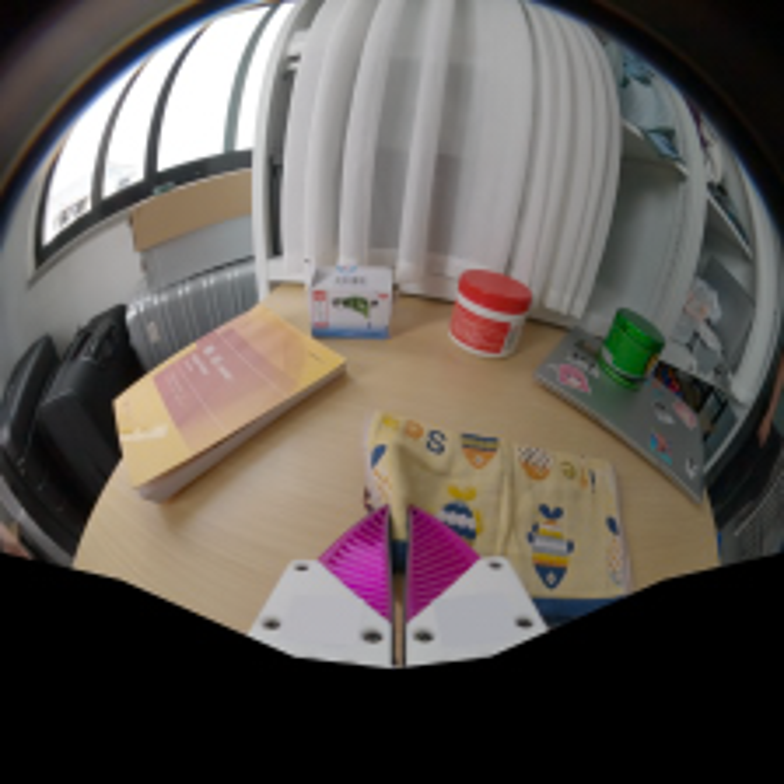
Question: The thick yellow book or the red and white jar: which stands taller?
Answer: red and white jar

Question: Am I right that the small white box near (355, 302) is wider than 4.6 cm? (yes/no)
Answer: Yes

